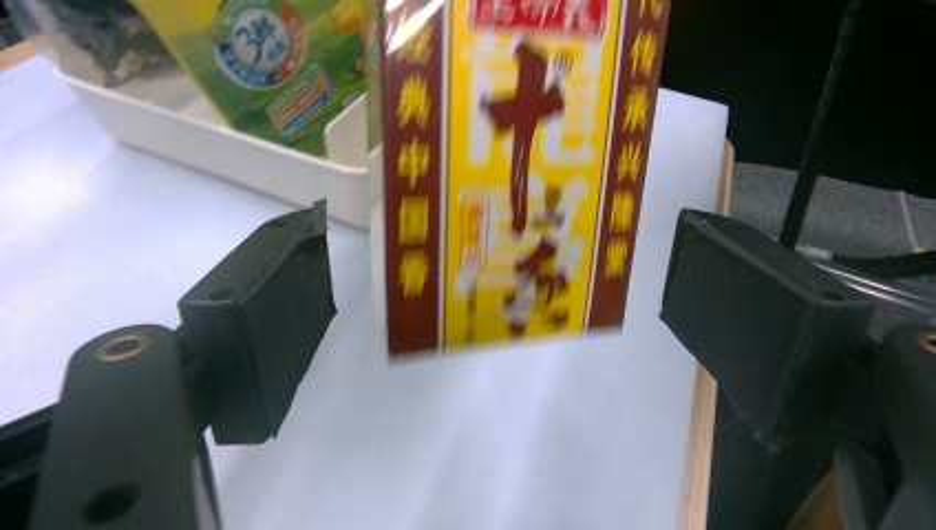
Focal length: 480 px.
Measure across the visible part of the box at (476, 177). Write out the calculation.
True size ≈ 6.5 cm
Opposite edges: (383, 177), (643, 177)
Apparent size = 643 - 383 = 260 px
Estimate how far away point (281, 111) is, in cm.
24.2
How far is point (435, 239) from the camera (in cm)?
11.4
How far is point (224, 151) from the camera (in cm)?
25.0
